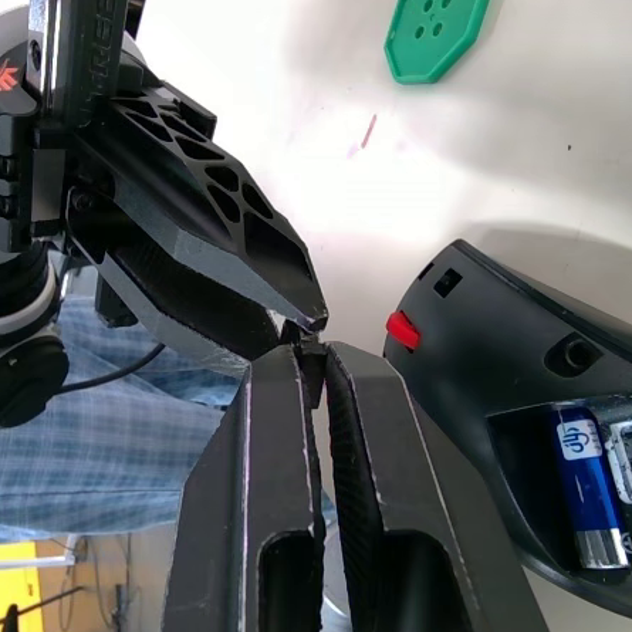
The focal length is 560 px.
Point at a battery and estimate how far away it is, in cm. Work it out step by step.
Location: (581, 482)
Endpoints: (572, 408), (608, 568)
Size in the image = √((608 - 572)² + (568 - 408)²) = 164 px
Physical size ≈ 3.4 cm
Depth = focal length · physical size / size in the image = 560 · 3.4 / 164 = 11.6 cm
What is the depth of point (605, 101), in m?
0.142
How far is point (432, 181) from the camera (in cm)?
19.2
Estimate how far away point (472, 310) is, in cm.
14.3
